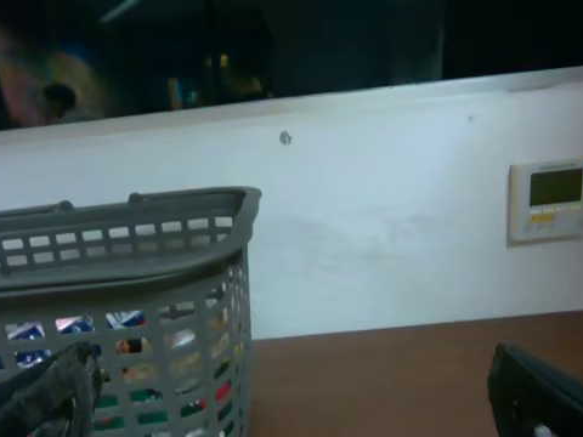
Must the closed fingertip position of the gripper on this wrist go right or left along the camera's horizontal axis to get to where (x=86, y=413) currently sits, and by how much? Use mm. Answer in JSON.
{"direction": "left", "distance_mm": 48}

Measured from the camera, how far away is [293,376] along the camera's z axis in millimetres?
569

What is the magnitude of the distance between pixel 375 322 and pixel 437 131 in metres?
0.326

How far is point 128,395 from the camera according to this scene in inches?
11.83

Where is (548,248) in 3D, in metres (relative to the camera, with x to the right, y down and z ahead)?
(0.416, 0.048, 0.628)

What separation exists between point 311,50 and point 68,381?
23.48 inches

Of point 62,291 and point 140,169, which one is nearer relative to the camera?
point 62,291

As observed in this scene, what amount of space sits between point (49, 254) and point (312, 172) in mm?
390

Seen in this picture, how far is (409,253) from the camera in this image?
633mm

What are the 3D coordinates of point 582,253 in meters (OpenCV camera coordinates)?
(0.473, 0.056, 0.630)

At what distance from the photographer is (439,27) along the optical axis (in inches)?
22.98

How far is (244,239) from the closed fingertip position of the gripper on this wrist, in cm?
21.1

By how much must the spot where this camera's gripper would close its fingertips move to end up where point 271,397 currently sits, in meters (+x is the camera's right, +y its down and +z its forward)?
(-0.028, 0.207, 0.437)

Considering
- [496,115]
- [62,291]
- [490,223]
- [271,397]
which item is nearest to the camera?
[62,291]

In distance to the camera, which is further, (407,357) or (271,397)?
(407,357)

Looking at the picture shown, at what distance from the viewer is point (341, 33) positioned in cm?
59.0

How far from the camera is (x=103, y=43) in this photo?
1.982ft

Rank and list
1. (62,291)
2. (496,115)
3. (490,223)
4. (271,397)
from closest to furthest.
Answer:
1. (62,291)
2. (271,397)
3. (496,115)
4. (490,223)

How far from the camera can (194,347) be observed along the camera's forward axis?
30.2cm

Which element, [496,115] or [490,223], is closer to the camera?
[496,115]

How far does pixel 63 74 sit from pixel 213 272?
0.525m

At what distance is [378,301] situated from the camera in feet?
2.158

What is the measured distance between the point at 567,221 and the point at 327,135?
15.95 inches

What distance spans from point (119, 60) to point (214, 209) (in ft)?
0.978

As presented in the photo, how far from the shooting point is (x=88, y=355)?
0.301 feet

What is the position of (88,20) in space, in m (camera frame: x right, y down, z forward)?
(-0.309, -0.302, 0.596)

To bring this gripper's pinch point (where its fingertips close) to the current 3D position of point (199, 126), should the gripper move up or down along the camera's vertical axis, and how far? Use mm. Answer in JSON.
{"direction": "up", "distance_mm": 171}
